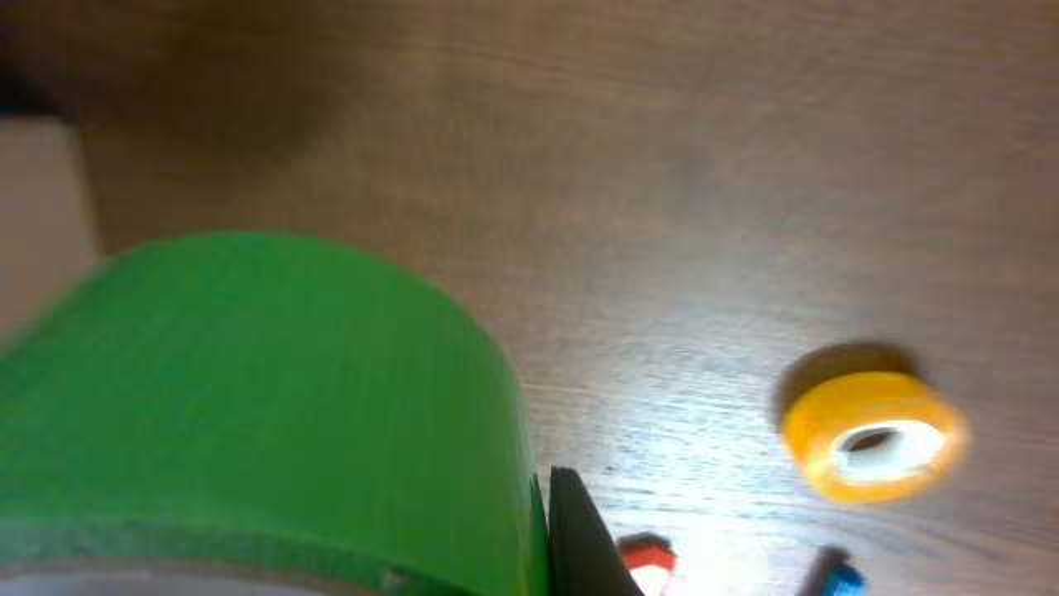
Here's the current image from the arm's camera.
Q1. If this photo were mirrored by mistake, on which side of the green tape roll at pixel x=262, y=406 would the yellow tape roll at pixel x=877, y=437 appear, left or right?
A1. Left.

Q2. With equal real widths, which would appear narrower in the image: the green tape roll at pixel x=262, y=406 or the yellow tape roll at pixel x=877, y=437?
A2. The yellow tape roll.

